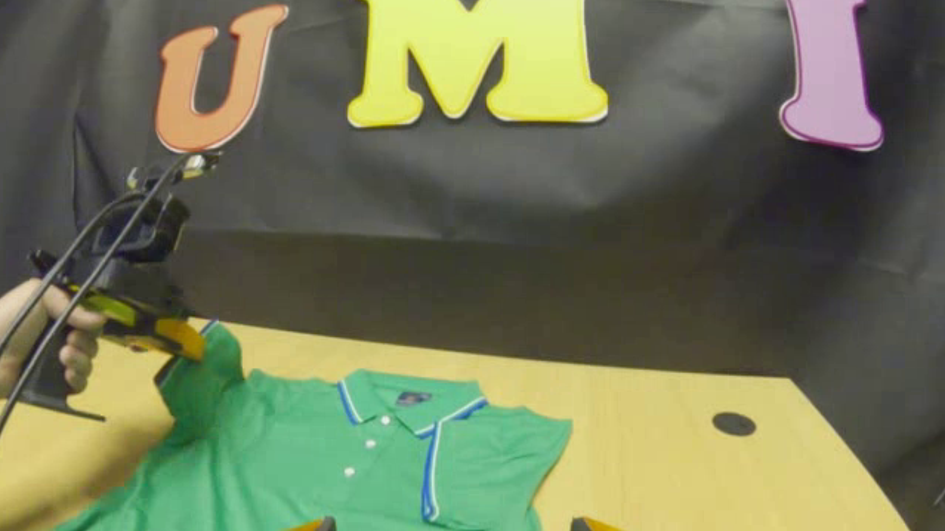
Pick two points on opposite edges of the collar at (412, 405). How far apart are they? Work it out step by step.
Actual span ≈ 14.7 cm
Edge pixels: (340, 398), (471, 412)
Apparent span = √((471 − 340)² + (412 − 398)²) = 132 px
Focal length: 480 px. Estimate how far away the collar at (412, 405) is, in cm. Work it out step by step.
Depth = focal length × actual span / apparent span = 480 × 14.7 / 132 = 53.5 cm
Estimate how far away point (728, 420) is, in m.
0.48
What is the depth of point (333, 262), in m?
0.65
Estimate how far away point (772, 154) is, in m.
0.45
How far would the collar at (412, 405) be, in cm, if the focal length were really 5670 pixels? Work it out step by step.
Depth = focal length × actual span / apparent span = 5670 × 14.7 / 132 = 631.4 cm
